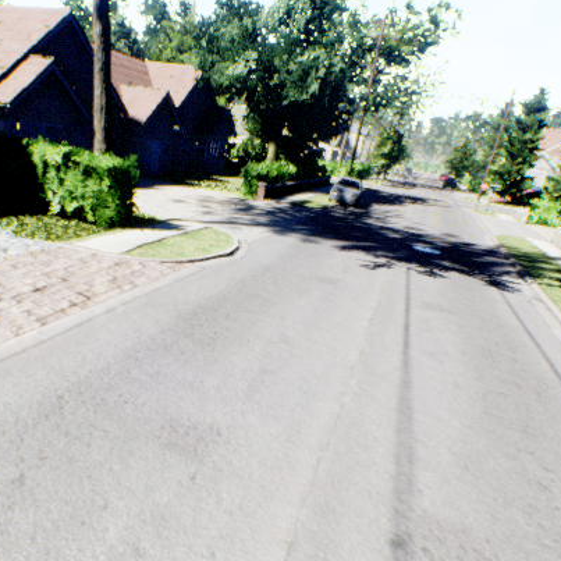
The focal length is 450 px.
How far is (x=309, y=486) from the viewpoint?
15.3 feet

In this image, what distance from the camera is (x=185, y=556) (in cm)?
353

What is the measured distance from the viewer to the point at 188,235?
46.7 ft

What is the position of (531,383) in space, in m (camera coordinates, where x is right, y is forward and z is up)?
(4.30, 8.31, -1.83)

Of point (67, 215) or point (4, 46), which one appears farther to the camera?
point (4, 46)

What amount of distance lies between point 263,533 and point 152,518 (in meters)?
1.02

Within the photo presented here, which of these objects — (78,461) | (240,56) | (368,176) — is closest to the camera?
(78,461)

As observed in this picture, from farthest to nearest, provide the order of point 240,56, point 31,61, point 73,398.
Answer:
point 240,56
point 31,61
point 73,398

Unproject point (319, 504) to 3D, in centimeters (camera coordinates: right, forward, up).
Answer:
(37, 444, -226)

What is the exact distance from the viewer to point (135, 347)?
672cm

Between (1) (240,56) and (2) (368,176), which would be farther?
(2) (368,176)

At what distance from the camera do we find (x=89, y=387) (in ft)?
18.0

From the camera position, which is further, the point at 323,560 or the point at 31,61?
the point at 31,61

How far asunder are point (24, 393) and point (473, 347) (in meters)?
8.28

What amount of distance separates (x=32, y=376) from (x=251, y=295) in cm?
535

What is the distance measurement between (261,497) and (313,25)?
34.5m

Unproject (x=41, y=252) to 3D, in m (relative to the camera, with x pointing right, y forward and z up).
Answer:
(-5.88, 10.30, 0.68)

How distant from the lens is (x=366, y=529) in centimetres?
427

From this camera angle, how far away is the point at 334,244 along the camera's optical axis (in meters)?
17.3

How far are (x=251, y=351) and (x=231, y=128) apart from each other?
3581 cm

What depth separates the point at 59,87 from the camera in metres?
20.7

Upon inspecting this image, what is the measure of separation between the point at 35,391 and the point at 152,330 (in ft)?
8.04

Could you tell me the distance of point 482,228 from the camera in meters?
29.6
